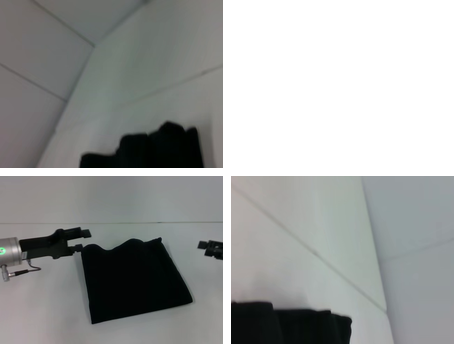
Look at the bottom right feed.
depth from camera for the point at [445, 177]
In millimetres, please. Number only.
990
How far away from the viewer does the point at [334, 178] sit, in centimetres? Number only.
76.8
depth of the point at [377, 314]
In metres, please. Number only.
0.801
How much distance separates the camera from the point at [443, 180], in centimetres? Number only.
98.9
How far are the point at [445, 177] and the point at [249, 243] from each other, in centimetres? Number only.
81.6
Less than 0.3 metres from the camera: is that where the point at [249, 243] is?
no
